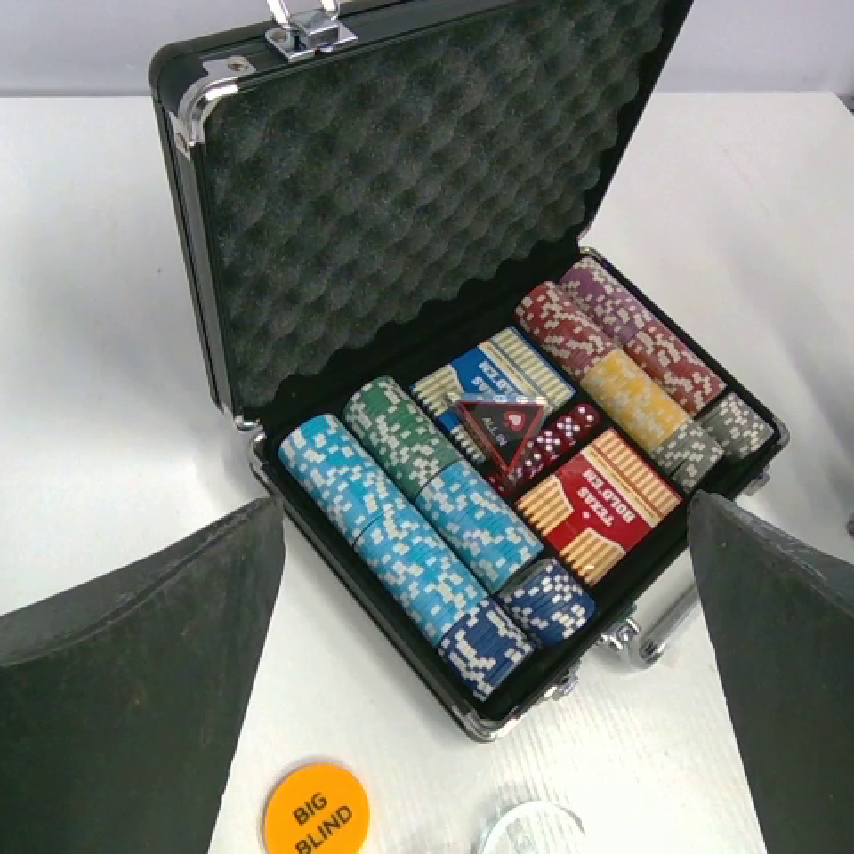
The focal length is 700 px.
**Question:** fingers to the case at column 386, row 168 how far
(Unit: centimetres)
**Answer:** About 22.5 centimetres.

